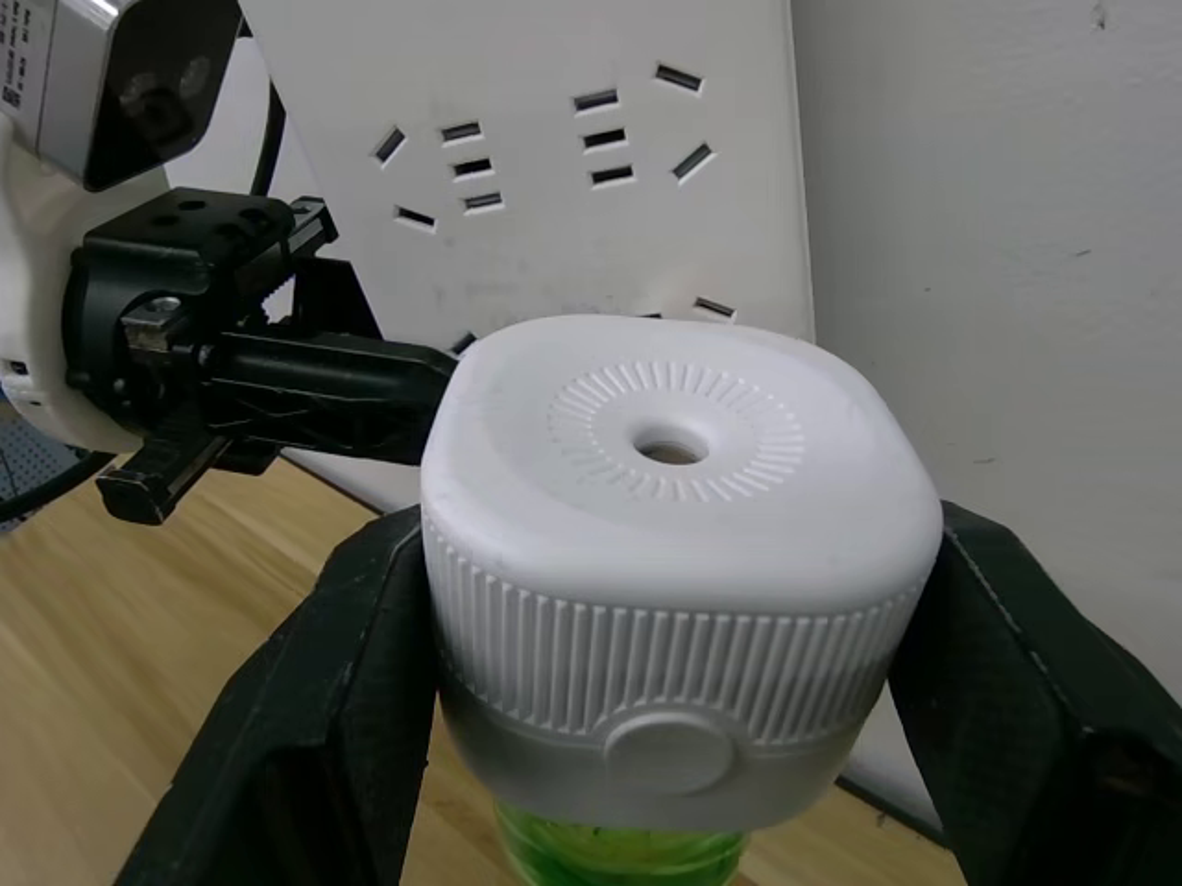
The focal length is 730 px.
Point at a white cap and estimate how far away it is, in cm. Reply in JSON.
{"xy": [684, 515], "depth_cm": 7.1}
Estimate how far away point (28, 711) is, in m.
0.424
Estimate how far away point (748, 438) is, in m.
0.087
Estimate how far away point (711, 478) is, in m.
0.079
